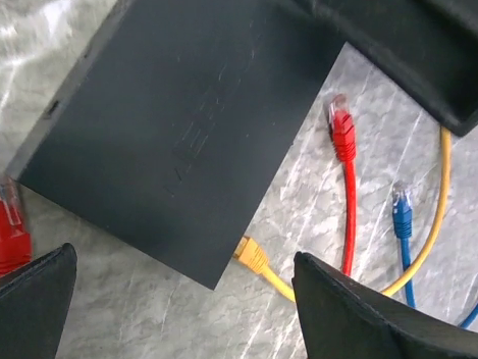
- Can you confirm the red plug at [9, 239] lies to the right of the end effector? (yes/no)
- No
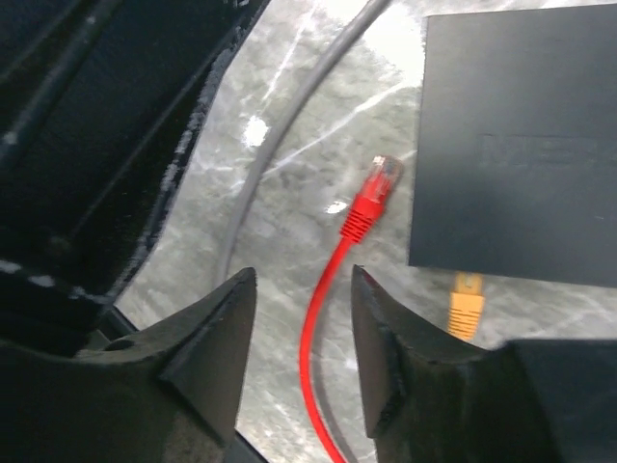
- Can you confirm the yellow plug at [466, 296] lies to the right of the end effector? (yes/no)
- Yes
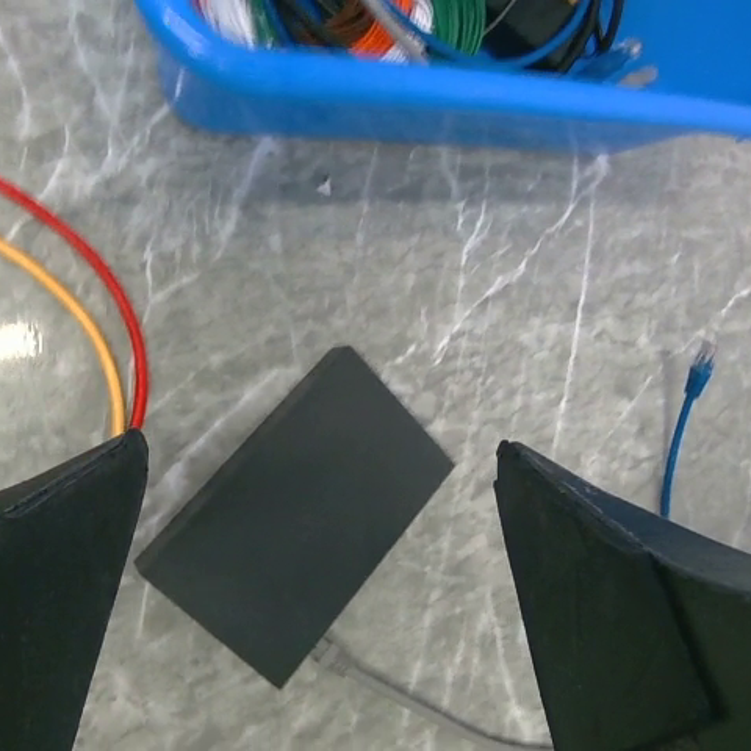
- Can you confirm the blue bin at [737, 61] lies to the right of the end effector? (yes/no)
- Yes
